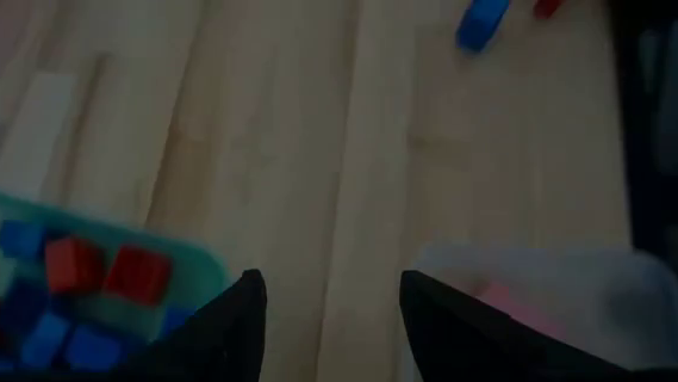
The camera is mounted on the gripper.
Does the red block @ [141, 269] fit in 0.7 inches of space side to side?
No

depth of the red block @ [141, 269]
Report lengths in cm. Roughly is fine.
25

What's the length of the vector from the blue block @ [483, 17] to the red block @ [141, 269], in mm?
297

